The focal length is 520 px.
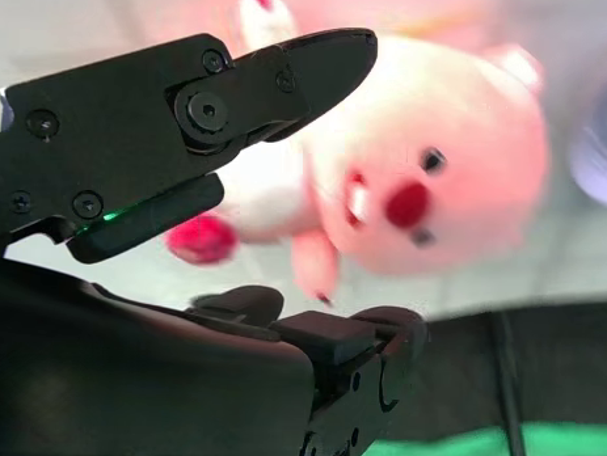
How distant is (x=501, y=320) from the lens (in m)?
0.824

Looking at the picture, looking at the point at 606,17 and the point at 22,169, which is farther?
the point at 606,17

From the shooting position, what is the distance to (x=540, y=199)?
378 millimetres

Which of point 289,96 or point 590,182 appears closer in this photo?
point 289,96

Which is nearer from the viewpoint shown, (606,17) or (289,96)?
(289,96)

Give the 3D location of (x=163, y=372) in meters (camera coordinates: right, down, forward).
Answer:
(-0.018, 0.018, 0.065)

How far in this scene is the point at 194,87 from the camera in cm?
8.4

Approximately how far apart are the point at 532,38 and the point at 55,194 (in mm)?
256

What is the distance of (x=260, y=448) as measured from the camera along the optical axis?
7.7cm

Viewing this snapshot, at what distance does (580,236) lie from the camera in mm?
427

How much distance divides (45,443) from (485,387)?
2.691ft

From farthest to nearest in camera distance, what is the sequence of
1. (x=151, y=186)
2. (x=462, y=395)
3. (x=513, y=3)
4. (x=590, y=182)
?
(x=462, y=395) > (x=590, y=182) > (x=513, y=3) > (x=151, y=186)

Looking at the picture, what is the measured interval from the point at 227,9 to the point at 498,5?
4.99 inches

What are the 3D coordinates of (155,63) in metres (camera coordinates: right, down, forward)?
(-0.022, -0.025, 0.080)

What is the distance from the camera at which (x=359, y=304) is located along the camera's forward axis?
0.541 metres

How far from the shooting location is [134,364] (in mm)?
63

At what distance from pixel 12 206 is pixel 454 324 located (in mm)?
855

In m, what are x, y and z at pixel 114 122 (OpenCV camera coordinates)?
(-0.027, -0.015, 0.075)

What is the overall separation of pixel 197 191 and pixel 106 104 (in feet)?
0.067

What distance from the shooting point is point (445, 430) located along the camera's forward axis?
761mm

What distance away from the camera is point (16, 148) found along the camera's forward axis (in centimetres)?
6.6

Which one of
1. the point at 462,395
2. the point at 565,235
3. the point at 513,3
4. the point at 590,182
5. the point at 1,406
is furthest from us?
the point at 462,395

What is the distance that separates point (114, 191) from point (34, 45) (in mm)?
224
